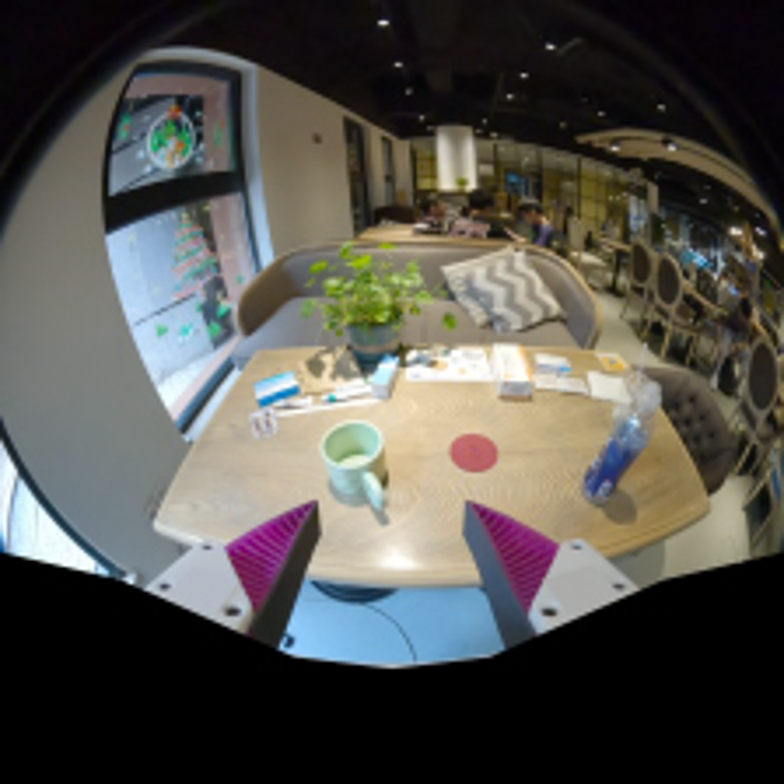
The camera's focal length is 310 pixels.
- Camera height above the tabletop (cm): 44
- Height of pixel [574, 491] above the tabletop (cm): 0
